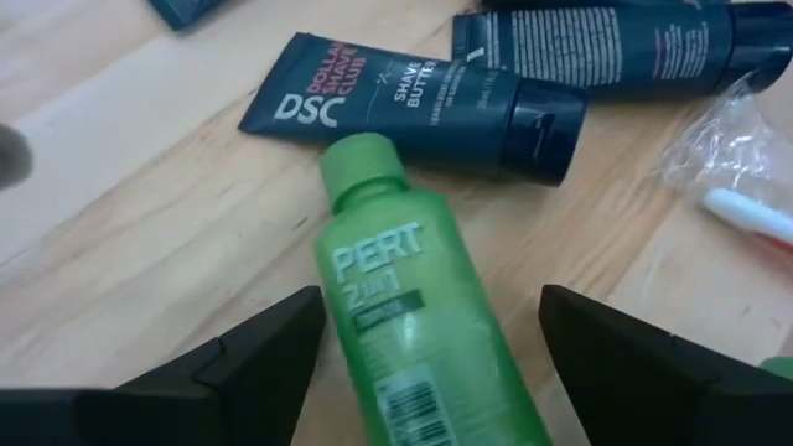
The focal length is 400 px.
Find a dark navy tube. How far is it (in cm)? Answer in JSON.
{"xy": [472, 119], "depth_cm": 10.6}
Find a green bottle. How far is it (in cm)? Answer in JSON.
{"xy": [409, 283], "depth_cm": 8.3}
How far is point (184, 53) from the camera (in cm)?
13.4
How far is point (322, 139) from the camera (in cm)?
12.1
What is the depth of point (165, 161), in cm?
12.0
